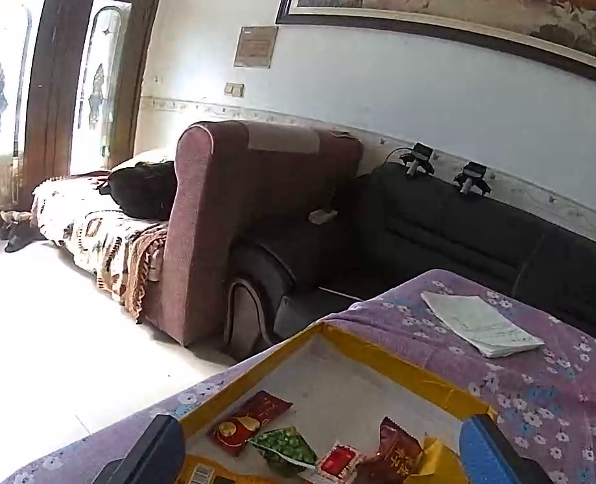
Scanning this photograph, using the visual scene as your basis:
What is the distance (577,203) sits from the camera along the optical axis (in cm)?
147.3

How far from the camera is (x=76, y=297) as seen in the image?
1.808 m

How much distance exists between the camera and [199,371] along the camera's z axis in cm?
149.9

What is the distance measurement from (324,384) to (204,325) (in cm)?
130.1

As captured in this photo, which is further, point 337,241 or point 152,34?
point 152,34

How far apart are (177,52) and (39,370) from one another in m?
2.514

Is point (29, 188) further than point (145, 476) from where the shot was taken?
Yes

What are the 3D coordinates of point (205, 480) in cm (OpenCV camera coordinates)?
(-6.8, 16.5, 24.2)

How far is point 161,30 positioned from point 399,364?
3.425 meters

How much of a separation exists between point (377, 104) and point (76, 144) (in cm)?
229.2

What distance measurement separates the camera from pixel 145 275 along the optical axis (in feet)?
5.267

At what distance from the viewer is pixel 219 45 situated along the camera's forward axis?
8.437 feet

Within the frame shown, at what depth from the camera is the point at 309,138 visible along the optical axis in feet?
5.558

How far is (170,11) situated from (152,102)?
0.817 m

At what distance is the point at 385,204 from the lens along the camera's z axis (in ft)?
5.717

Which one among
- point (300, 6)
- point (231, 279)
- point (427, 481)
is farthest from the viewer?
point (300, 6)

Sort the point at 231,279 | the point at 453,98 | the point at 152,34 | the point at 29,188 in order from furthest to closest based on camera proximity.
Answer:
the point at 152,34 > the point at 29,188 > the point at 453,98 > the point at 231,279

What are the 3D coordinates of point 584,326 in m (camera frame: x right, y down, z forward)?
(1.124, 0.285, 1.254)

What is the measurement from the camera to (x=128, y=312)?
5.831 ft

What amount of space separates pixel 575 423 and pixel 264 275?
118.7 cm

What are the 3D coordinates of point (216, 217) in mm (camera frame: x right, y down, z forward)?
(-292, -93, 1429)

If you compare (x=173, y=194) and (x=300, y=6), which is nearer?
(x=173, y=194)

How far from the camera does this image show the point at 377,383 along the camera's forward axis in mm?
409
